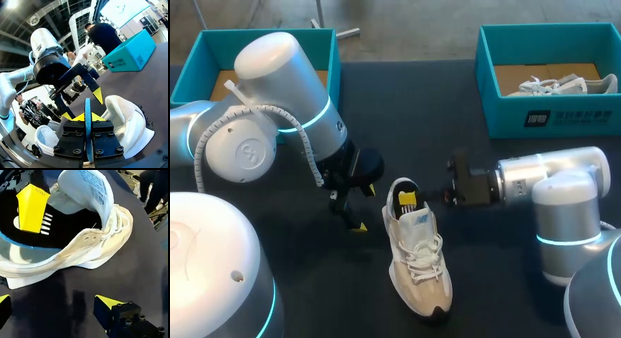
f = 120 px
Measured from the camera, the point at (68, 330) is 17.5 centimetres away.
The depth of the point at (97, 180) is 8.4 centimetres.
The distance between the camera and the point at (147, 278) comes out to 26.7 centimetres.
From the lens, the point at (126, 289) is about 23.7 centimetres away.
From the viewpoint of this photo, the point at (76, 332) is 17.8 centimetres away.
